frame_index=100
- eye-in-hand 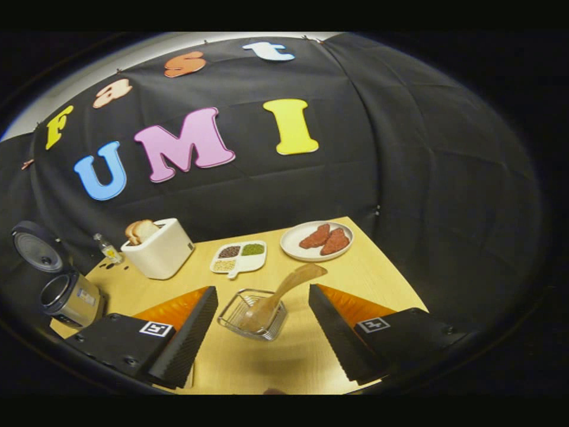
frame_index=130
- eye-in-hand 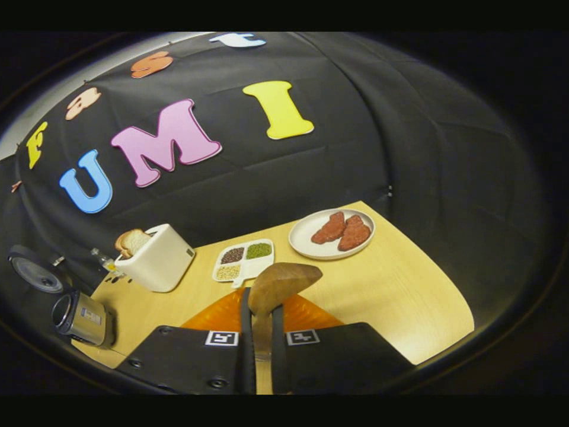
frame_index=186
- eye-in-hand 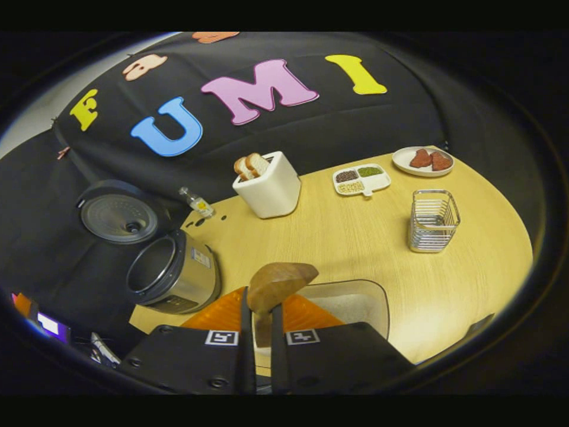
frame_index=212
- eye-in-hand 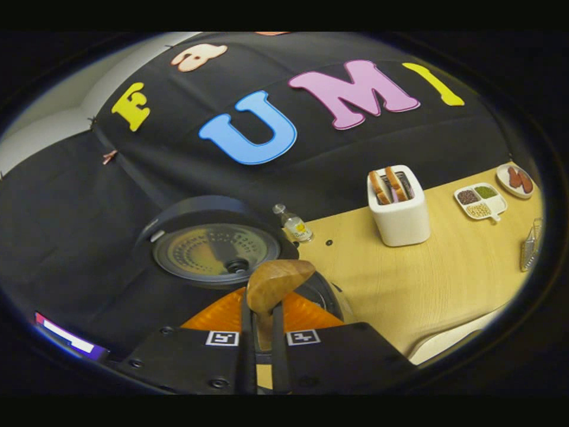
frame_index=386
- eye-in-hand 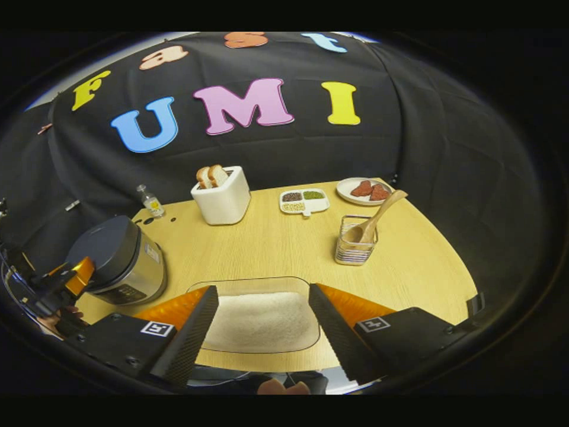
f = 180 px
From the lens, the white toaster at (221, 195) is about 49.7 centimeters away.
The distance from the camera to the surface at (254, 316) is 27.6 centimeters.
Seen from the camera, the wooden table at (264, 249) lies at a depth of 45.8 centimeters.
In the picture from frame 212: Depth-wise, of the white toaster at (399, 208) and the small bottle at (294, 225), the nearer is the white toaster.
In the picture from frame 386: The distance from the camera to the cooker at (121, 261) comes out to 22.8 centimeters.
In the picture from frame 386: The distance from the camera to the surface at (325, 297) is 11.8 centimeters.
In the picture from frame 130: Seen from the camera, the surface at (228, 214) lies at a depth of 59.9 centimeters.
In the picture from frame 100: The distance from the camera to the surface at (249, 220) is 70.0 centimeters.
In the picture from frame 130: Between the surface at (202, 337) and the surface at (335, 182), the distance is 62.1 centimeters.
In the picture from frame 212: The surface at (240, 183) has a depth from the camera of 75.2 centimeters.
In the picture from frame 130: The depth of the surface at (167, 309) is 29.8 centimeters.
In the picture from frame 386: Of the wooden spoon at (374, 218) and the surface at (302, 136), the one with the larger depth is the surface at (302, 136).
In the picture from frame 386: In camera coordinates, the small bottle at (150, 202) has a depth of 59.1 centimeters.
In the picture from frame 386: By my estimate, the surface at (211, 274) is 39.5 centimeters from the camera.
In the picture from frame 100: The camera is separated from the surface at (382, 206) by 72.2 centimeters.
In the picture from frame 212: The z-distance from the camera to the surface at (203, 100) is 46.2 centimeters.
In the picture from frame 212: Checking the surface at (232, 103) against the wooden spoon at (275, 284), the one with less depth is the wooden spoon at (275, 284).
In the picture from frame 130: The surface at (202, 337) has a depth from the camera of 5.6 centimeters.
